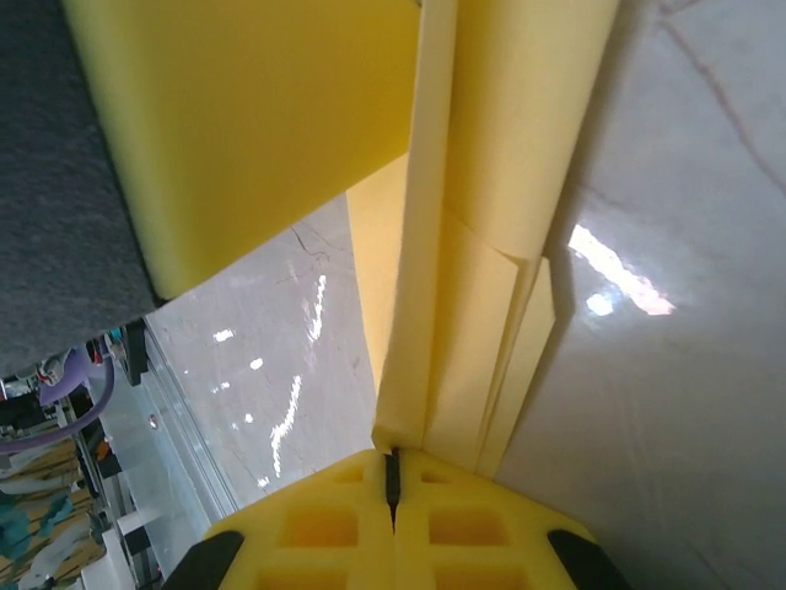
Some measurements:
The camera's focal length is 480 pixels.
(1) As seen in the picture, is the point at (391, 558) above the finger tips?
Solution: No.
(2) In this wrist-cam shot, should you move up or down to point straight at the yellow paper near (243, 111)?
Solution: Looks like up.
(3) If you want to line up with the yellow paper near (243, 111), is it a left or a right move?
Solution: Left, as far as I can tell.
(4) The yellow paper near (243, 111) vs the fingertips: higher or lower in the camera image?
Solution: In the camera image, the yellow paper near (243, 111) appears higher than the fingertips.
